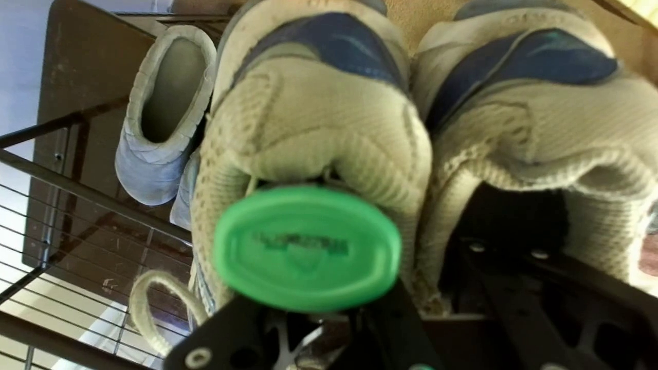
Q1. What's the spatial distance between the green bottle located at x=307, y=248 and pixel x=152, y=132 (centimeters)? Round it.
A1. 47 centimeters.

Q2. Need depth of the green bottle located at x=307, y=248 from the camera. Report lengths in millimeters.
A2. 94 millimeters.

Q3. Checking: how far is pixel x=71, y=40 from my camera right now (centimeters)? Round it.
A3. 51 centimeters.

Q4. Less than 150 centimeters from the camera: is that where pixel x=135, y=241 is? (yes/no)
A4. Yes.

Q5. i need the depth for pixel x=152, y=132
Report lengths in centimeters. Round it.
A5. 49 centimeters.

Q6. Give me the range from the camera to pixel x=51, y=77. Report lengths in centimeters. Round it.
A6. 53 centimeters.

